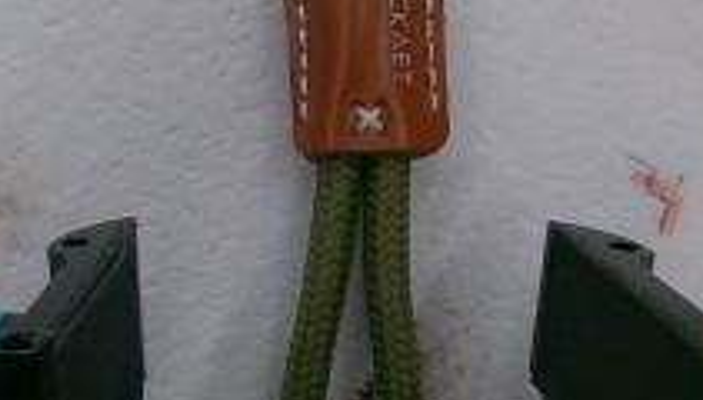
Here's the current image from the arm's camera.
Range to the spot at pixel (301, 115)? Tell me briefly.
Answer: The spot at pixel (301, 115) sits about 10.8 centimetres away.
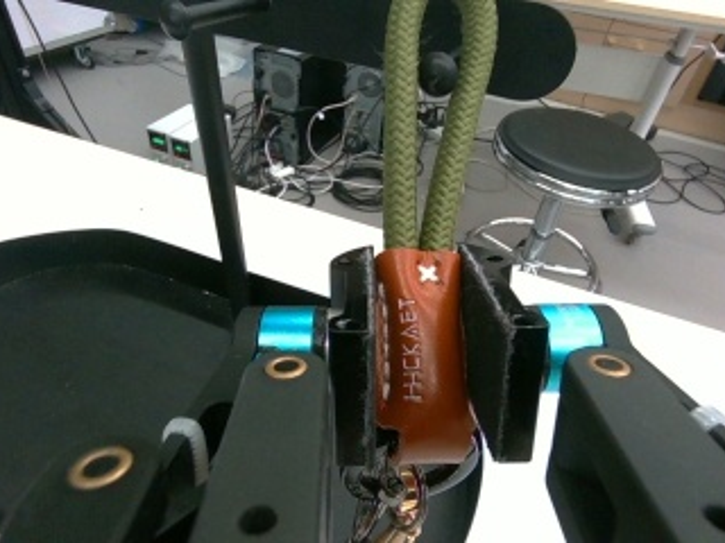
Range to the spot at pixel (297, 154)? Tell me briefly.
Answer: The spot at pixel (297, 154) sits about 164.5 centimetres away.
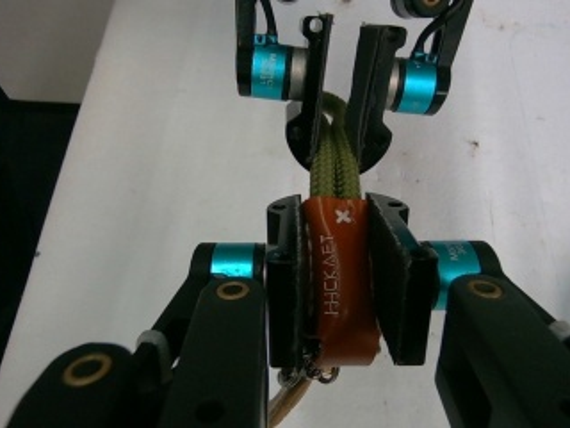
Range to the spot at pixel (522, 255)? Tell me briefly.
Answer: The spot at pixel (522, 255) sits about 22.8 centimetres away.
